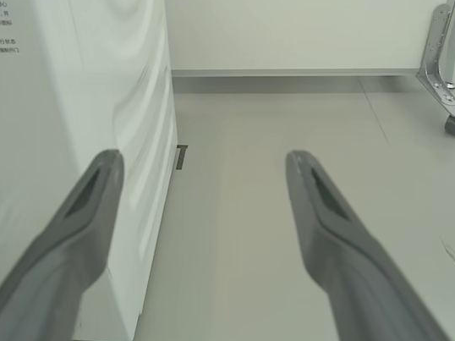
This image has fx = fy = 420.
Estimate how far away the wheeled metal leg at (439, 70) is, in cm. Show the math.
Actual size ~ 24.8 cm
Edge pixels: (430, 24), (452, 135)
Size in pixels = sqrt((452 - 430)**2 + (135 - 24)**2) = 113 px
Depth = focal length * actual size / size in pixels = 420 * 24.8 / 113 = 92.2 cm
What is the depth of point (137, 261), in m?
0.542
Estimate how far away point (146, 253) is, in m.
0.596
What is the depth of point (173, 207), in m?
0.760
